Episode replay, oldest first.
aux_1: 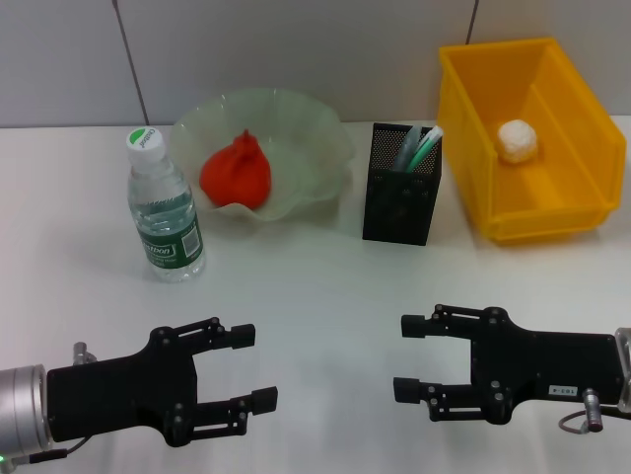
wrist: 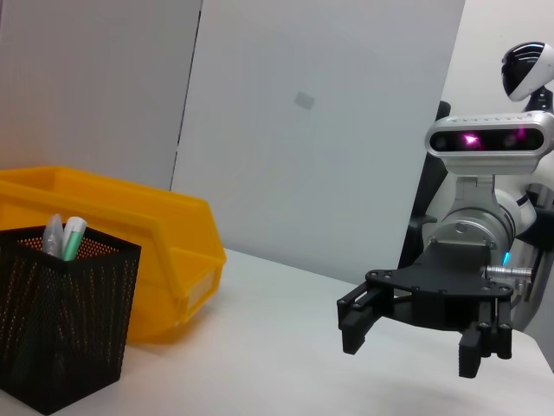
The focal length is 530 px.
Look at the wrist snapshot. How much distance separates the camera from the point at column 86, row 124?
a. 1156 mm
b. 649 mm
b.
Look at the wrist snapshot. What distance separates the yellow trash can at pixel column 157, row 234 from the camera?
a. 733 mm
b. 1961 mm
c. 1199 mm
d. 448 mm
d.
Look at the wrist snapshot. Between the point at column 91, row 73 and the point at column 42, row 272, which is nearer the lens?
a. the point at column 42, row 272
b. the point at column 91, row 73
a.
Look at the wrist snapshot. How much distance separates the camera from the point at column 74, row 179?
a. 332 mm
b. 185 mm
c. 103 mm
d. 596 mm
d.
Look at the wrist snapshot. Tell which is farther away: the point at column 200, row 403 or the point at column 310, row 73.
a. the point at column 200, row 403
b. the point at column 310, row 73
b.
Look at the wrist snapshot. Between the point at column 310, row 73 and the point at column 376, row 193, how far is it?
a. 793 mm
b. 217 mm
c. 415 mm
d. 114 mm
b.
